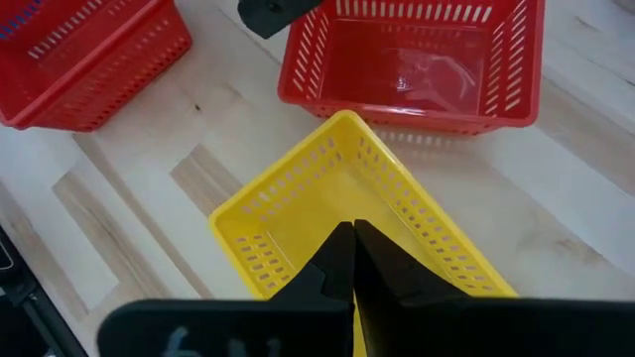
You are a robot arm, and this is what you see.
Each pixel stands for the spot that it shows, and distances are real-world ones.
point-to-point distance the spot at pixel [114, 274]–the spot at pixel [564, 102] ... 37.4 cm.
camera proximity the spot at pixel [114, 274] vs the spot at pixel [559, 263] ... The spot at pixel [559, 263].
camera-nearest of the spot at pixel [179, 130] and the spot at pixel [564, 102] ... The spot at pixel [564, 102].
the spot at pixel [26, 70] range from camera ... 29.7 cm.
